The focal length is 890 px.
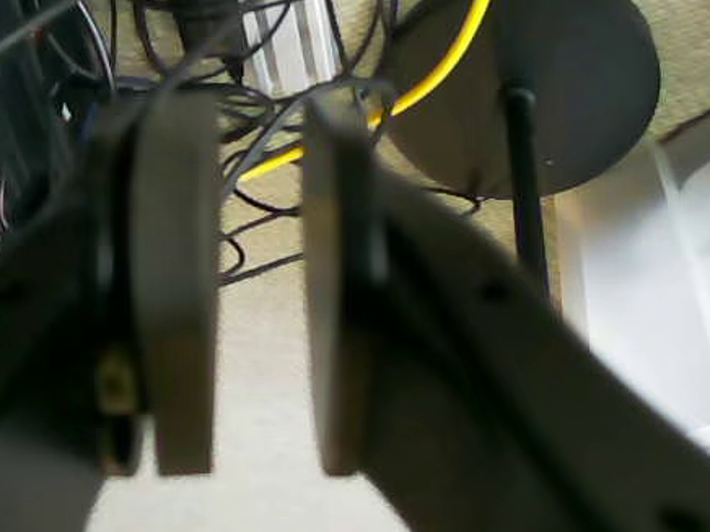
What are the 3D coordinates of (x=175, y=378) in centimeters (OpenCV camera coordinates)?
(-1.9, 1.2, 9.4)

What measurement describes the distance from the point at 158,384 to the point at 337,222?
0.084 ft

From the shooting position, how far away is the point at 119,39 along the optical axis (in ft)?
2.30

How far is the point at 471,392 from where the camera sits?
0.252ft

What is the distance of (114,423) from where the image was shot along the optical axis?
0.326 feet

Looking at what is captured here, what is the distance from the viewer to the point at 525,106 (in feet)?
2.32

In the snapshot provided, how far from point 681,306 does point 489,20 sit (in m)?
0.25

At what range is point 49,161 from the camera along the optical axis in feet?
2.25

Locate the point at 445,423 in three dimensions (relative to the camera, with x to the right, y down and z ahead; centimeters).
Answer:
(0.8, 1.4, 8.4)

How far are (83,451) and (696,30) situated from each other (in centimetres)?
68.5

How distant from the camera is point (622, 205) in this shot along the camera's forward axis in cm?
76.6

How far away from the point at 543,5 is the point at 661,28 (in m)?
0.10

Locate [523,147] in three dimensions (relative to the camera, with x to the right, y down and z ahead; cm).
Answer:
(12.7, -9.3, 70.5)

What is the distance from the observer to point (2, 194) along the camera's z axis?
0.61m

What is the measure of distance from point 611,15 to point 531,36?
0.06 metres

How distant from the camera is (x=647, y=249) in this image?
0.72m

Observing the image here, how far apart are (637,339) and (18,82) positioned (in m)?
0.49

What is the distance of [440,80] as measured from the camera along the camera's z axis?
0.69 m
